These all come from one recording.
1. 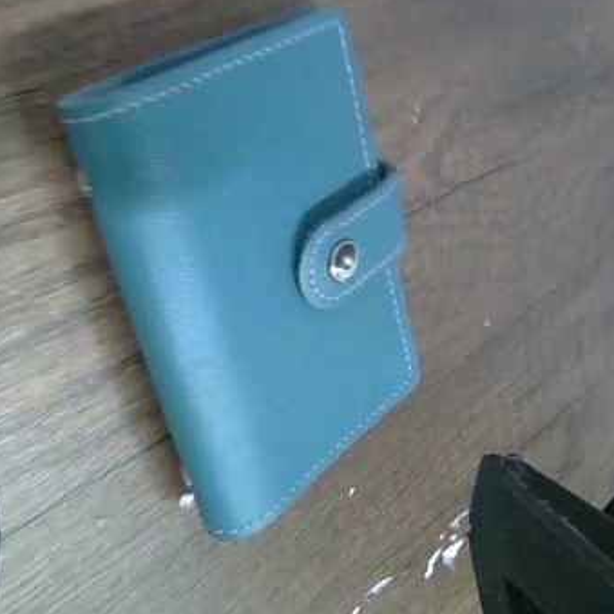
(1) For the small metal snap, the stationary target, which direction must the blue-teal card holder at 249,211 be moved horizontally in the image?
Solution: right
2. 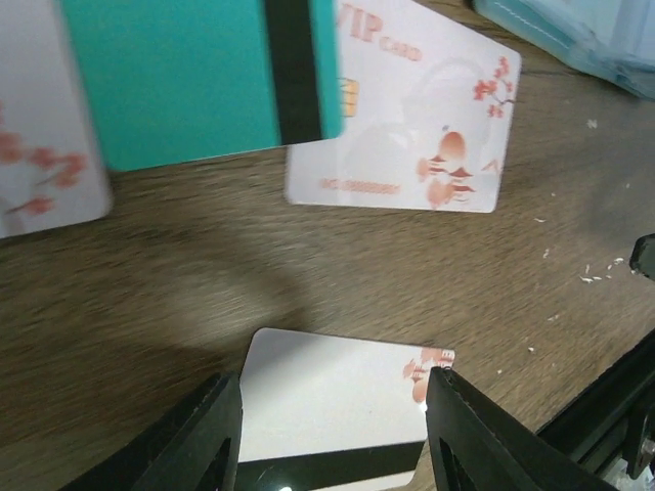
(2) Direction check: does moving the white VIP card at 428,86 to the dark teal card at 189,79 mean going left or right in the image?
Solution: left
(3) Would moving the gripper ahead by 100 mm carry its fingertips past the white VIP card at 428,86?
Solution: yep
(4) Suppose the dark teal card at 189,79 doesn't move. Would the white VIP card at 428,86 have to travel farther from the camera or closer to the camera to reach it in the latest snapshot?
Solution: closer
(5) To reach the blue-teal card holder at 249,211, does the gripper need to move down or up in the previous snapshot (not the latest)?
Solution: up
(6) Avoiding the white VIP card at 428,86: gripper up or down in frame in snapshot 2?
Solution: down
